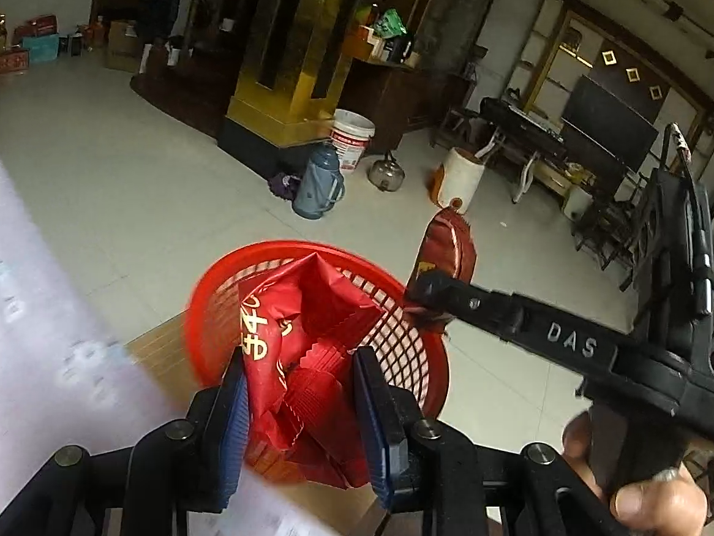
Q: how long is the kettle located at <322, 188> actually, not in the image
(Unit: metres) A rough figure will do. Return JSON.
A: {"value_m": 0.4}
Q: In the real world, how wide is the kettle located at <322, 188>, in metres? A rough figure will do. Return JSON.
A: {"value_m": 0.2}
Q: Distance of the kettle located at <322, 188> relative to the white bucket located at <353, 133>, in metres? A rough figure will do. Return JSON.
A: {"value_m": 0.7}
